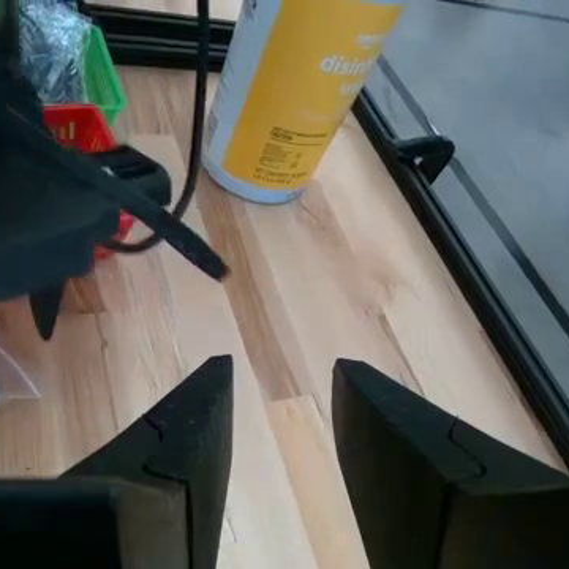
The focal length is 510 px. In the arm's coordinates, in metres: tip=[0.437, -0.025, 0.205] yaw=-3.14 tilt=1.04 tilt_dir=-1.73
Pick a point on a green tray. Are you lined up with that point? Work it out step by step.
Green tray: pixel (105, 94)
Going straight down, the gripper lands at: (143, 561)
Offset right in the image ≈ -0.074 m
Offset up in the image ≈ 0.323 m
Image right, in the arm's axes = (cos(yaw), sin(yaw)) = (cos(-3.14), sin(-3.14)) = (-1.000, -0.002)
Image up, in the arm's axes = (-sin(yaw), cos(yaw)) = (0.002, -1.000)
Move = offset right · image right + offset up · image up = -0.074 · (-1.000, -0.002) + 0.323 · (0.002, -1.000) = (0.075, -0.323) m
Target = tip + move = (0.437, -0.025) + (0.075, -0.323) = (0.512, -0.348) m
Distance to move = √(0.075² + (-0.323)²) = 0.332 m
Lined up (within 0.02 m)? 0.332 ≥ 0.02, so no
